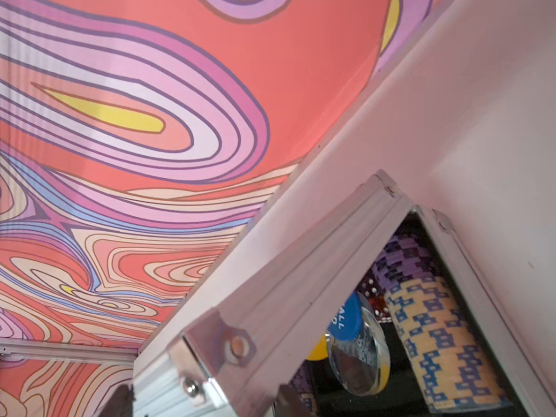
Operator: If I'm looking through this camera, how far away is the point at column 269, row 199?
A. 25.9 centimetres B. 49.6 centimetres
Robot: B
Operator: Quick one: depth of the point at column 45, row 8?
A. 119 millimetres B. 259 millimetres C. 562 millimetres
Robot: B
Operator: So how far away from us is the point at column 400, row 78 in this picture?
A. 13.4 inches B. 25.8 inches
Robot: A
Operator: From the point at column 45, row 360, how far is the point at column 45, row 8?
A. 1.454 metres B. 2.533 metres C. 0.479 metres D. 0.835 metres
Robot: D
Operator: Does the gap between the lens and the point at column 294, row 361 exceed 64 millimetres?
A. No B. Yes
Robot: B
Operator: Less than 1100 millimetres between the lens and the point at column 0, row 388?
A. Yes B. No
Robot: A
